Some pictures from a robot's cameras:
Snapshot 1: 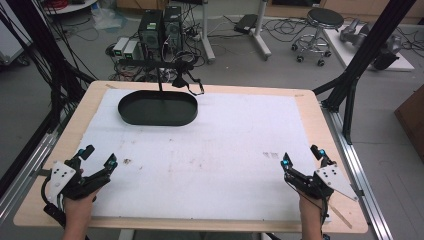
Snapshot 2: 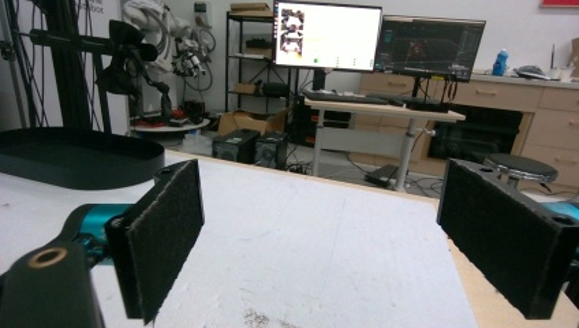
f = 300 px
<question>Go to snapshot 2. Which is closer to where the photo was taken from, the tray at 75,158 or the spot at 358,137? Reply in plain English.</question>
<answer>The tray at 75,158 is closer.</answer>
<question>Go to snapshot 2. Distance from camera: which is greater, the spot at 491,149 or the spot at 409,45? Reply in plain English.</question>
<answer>The spot at 491,149 is deeper.</answer>
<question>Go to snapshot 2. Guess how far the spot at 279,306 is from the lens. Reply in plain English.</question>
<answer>Around 0.23 m.</answer>
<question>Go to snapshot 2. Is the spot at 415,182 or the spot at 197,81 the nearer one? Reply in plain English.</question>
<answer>The spot at 415,182 is closer.</answer>
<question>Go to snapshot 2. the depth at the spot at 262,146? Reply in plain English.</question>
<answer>It's roughly 1.87 m from the lens.</answer>
